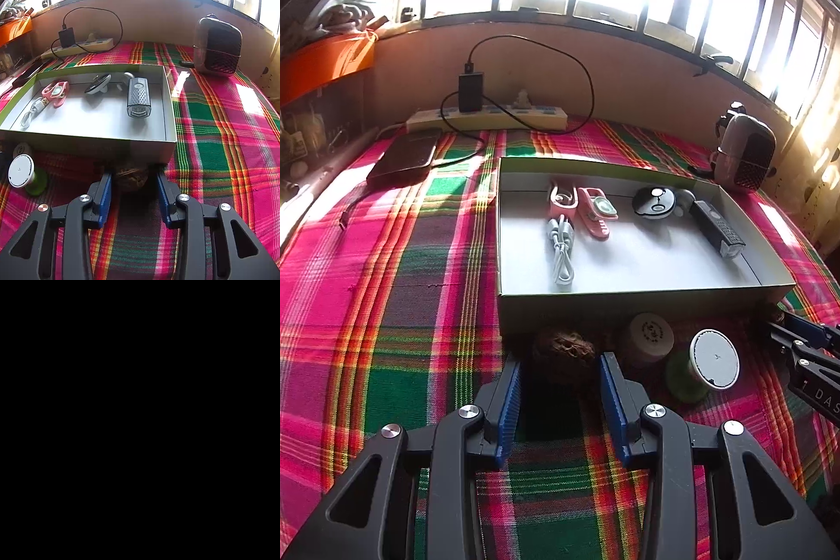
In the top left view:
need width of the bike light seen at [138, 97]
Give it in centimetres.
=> 2.6
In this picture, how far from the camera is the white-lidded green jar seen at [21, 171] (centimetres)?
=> 9.5
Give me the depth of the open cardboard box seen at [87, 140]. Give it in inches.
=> 4.5
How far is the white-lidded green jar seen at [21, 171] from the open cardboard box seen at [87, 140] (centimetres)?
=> 7.1
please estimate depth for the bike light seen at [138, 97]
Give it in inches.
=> 6.3
